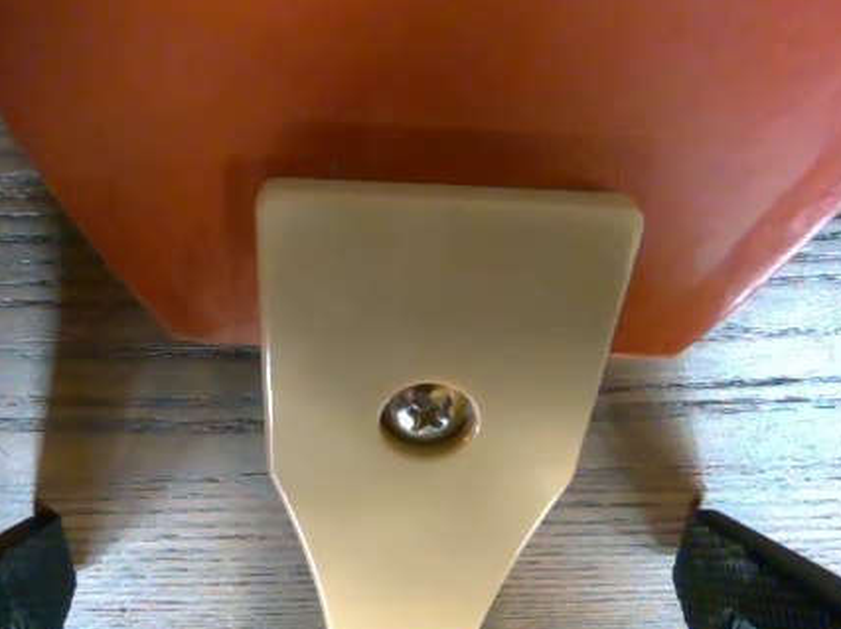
horizontal and vertical fingertip correction for the scraper located at <437, 458> (centimetres; count left and up as positive):
[-0.7, 2.9]
the scraper located at <437, 458> depth (from camera) (centimetres):
6.8
